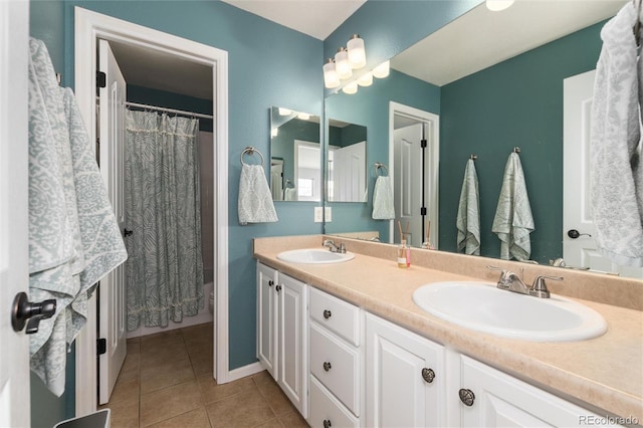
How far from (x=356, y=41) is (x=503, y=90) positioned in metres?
1.00

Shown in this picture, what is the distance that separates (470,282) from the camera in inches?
41.9

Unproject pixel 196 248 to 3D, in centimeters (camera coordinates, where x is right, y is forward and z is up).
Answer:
(-127, 284, -35)

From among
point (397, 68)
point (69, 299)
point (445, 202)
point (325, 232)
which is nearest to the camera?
point (69, 299)

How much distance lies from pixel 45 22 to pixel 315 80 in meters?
1.49

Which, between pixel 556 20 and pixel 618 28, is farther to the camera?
pixel 556 20

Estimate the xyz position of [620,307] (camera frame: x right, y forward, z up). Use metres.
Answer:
(0.87, 0.82, -0.27)

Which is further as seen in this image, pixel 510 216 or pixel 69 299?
pixel 510 216

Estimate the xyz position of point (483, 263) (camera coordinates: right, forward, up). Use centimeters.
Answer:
(67, 116, -21)

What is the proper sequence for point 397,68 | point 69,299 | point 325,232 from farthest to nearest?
1. point 325,232
2. point 397,68
3. point 69,299

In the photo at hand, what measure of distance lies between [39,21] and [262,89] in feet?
3.58

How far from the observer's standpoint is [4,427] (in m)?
0.44

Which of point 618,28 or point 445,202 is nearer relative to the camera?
point 618,28

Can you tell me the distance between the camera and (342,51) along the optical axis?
1.84 m

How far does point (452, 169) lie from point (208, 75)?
2464 mm

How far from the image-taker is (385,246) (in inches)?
65.1

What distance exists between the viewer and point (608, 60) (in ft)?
1.87

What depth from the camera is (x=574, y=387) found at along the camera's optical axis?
19.2 inches

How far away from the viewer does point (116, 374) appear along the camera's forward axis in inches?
71.1

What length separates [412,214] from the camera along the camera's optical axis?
5.12 ft

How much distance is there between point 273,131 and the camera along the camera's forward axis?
1.95 m

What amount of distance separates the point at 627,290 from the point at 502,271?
31cm

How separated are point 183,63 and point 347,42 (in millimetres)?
1490
